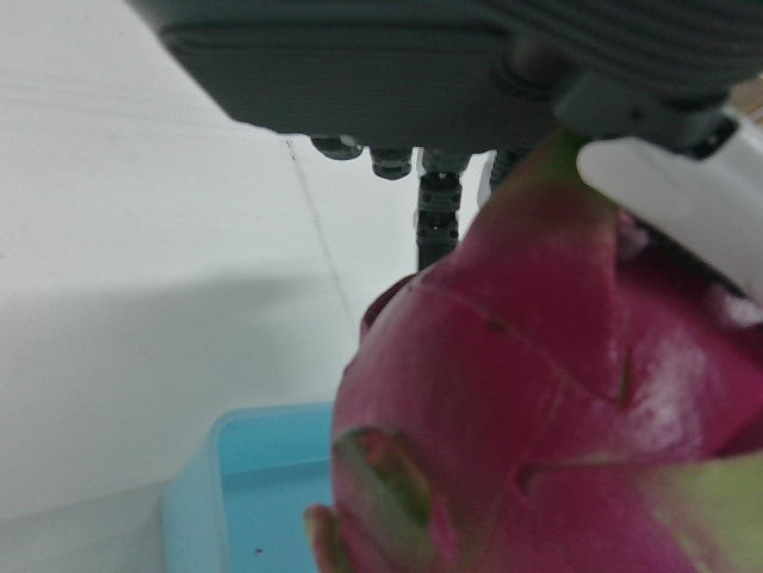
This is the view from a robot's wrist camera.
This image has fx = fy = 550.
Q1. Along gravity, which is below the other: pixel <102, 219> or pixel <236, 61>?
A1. It's pixel <102, 219>.

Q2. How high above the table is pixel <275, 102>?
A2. It's 253 mm up.

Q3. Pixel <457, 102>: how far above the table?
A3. Its height is 271 mm.

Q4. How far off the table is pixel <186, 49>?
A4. Its height is 257 mm.

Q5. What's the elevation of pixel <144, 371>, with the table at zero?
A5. It's 0 mm up.

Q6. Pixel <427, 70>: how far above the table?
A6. It's 275 mm up.

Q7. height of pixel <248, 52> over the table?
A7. Its height is 262 mm.

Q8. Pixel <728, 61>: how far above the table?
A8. Its height is 304 mm.

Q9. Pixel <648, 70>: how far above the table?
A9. It's 298 mm up.

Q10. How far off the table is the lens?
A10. It's 315 mm up.

